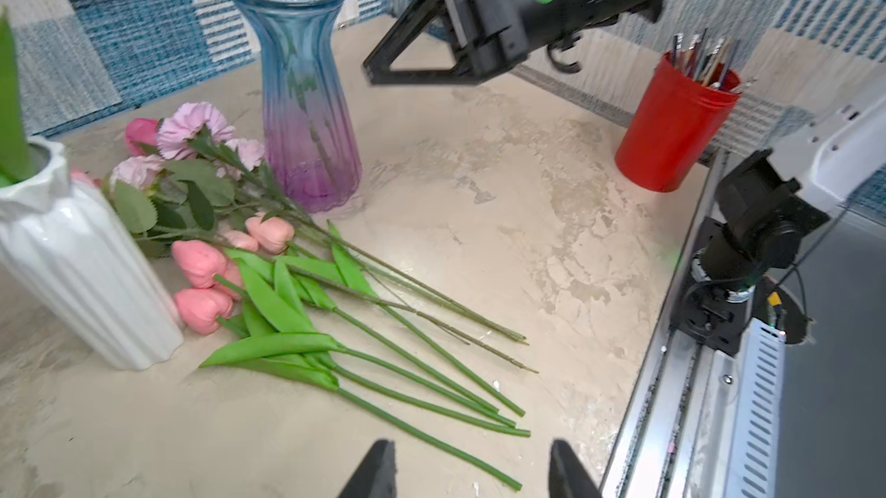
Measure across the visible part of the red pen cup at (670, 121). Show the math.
Actual size ≈ 10.1 cm
Opposite edges: (639, 106), (710, 140)
Apparent size = sqrt((710 - 639)^2 + (140 - 106)^2) = 79 px
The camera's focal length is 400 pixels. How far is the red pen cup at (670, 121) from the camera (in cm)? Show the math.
Depth = focal length * actual size / apparent size = 400 * 10.1 / 79 = 51.1 cm
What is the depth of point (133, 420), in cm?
30.9
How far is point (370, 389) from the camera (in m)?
0.350
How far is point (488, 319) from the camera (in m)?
0.414
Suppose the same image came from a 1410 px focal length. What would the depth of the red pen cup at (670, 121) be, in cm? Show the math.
Depth = focal length * actual size / apparent size = 1410 * 10.1 / 79 = 180.3 cm
